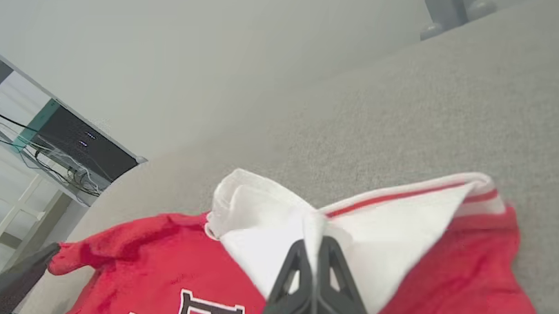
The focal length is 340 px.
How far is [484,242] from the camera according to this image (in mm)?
150

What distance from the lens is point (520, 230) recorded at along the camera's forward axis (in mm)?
147

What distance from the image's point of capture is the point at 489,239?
0.149m

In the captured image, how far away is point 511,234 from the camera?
14.8 cm

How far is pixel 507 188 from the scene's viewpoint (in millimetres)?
168

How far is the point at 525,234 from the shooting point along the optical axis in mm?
144

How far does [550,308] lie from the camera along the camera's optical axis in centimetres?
11.7

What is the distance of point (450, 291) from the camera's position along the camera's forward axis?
0.135 meters

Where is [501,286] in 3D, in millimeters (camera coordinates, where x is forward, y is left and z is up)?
(132, -97, -55)

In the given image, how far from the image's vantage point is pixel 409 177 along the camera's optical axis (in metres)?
0.221
